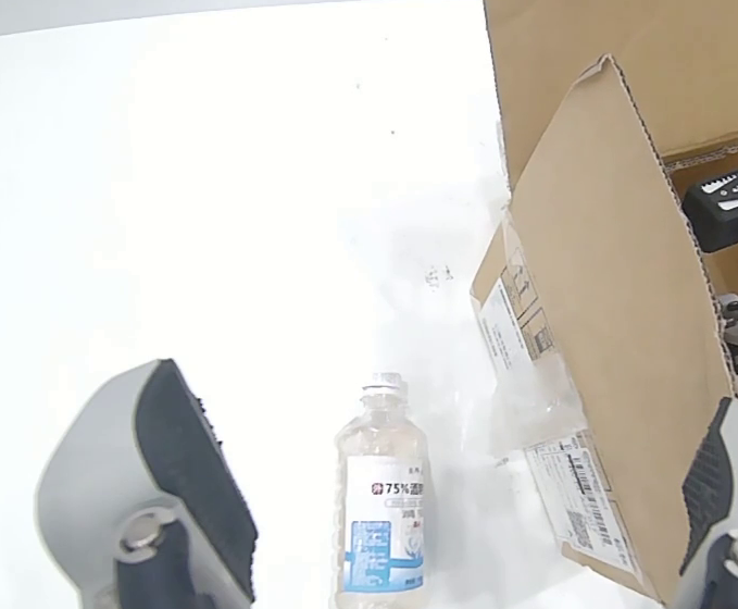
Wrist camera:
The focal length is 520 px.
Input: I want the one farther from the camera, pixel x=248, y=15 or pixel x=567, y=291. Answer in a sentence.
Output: Between pixel x=248, y=15 and pixel x=567, y=291, the one lying at greater depth is pixel x=248, y=15.
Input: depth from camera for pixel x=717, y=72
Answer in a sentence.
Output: Seen from the camera, pixel x=717, y=72 lies at a depth of 26.7cm.
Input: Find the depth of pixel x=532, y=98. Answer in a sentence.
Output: Measured from the camera, pixel x=532, y=98 is 25.4cm away.
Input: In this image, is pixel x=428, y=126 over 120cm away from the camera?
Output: nope
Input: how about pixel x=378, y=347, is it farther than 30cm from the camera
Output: yep
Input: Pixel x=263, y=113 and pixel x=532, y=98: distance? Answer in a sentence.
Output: The 3D distance between pixel x=263, y=113 and pixel x=532, y=98 comes to 30.7cm.
